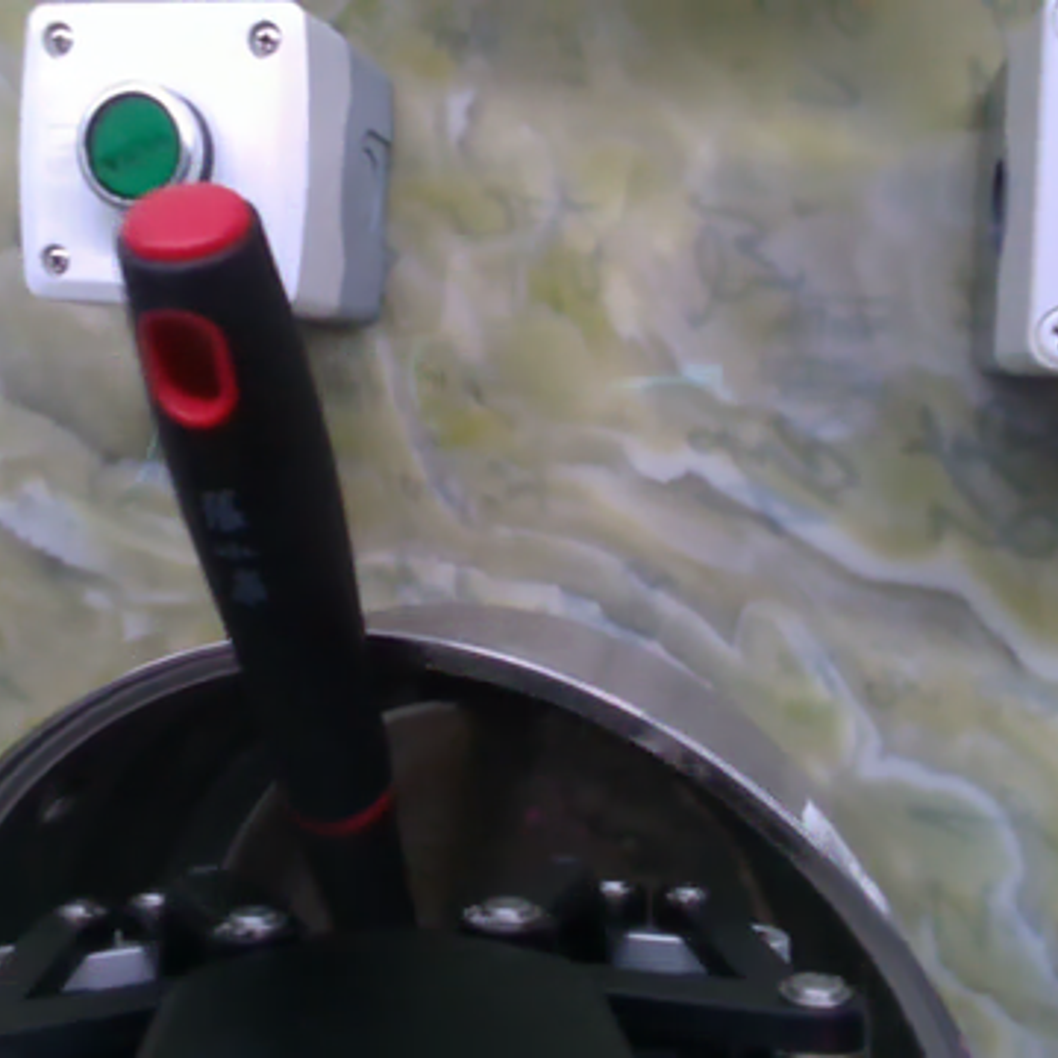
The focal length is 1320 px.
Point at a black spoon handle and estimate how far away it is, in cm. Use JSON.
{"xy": [213, 321], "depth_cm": 17.5}
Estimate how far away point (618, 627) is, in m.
0.370
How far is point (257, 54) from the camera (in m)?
0.305
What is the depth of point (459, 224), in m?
0.370
